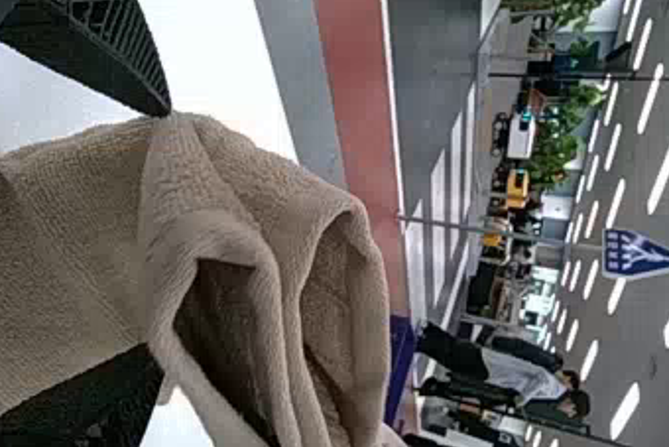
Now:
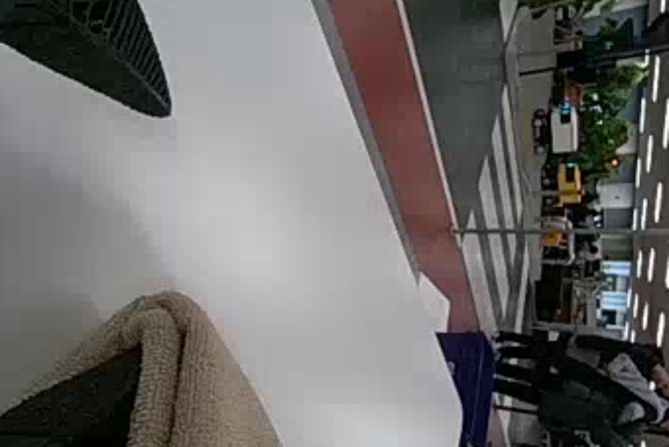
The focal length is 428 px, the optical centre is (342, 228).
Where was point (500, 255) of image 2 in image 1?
[441, 246]
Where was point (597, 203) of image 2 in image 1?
[538, 212]
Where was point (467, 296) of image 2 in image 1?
[402, 281]
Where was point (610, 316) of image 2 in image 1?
[532, 317]
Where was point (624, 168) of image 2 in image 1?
[568, 182]
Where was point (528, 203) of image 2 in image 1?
[476, 202]
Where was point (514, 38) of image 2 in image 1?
[490, 38]
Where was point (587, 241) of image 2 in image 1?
[523, 245]
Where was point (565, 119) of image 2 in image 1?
[524, 126]
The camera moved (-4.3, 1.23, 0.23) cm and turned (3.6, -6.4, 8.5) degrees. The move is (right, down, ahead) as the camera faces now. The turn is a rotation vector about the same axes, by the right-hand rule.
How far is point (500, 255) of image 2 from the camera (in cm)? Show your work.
In image 1: (441, 246)
Lens distortion: small
With the camera's turn undone = (441, 246) rotated by (-3.6, 6.4, -8.5) degrees = (497, 255)
Parallax in x = 497 - 500 = -3 px, too small to triangulate
Depth: about 510.5 cm
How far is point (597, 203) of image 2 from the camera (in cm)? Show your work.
In image 1: (538, 212)
Lens distortion: small
With the camera's turn undone = (538, 212) rotated by (-3.6, 6.4, -8.5) degrees = (596, 205)
Parallax in y = 205 - 203 = 2 px, too small to triangulate
Depth: about 792.8 cm
